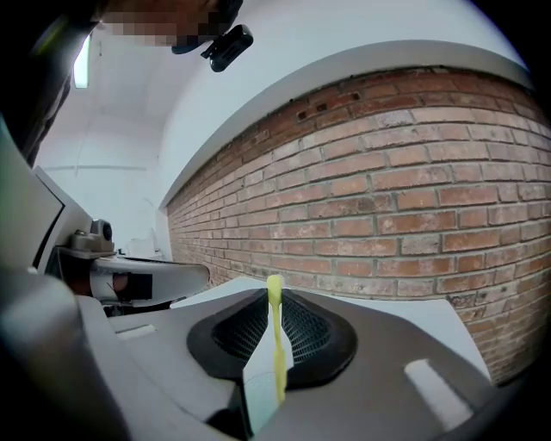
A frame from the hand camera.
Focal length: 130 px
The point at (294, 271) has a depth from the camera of 17 in.
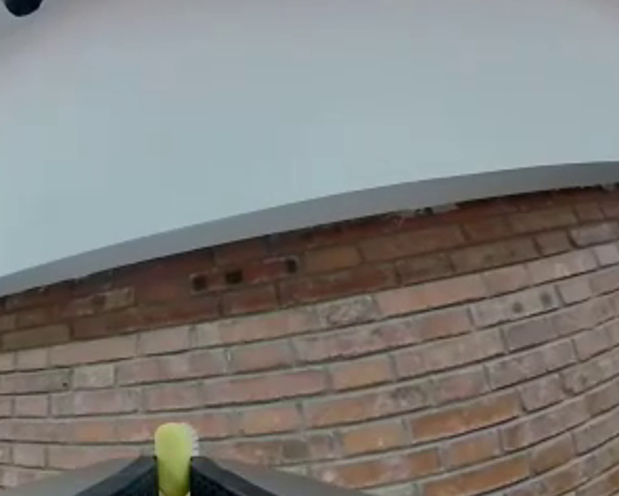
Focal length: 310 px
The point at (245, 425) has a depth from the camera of 20 in.
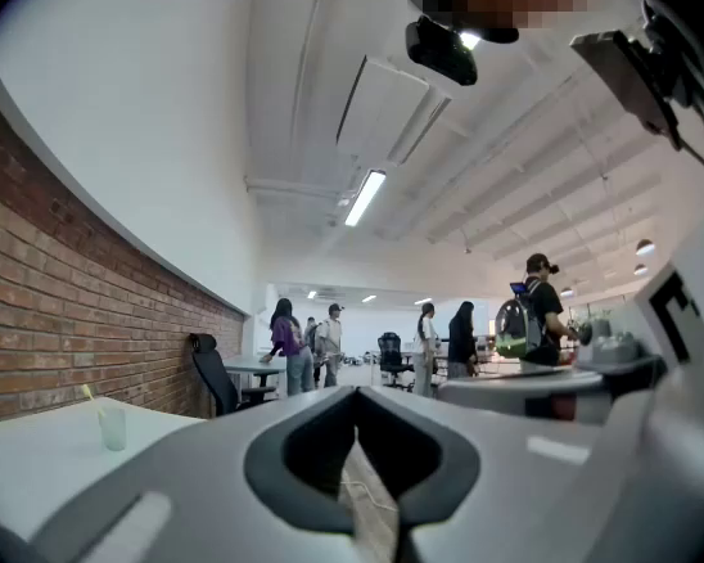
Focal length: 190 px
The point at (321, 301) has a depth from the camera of 174 in.
